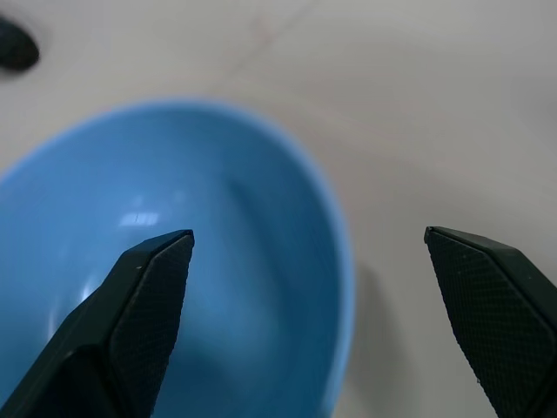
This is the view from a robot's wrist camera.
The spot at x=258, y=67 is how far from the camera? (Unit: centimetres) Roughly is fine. 21 cm.
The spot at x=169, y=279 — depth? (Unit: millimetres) 82 mm.
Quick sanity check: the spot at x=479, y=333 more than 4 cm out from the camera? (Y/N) Y.
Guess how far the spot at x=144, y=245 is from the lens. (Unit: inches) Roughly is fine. 3 in.
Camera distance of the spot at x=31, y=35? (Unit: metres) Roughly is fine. 0.30 m.
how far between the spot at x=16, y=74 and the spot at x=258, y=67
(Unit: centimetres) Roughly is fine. 21 cm.
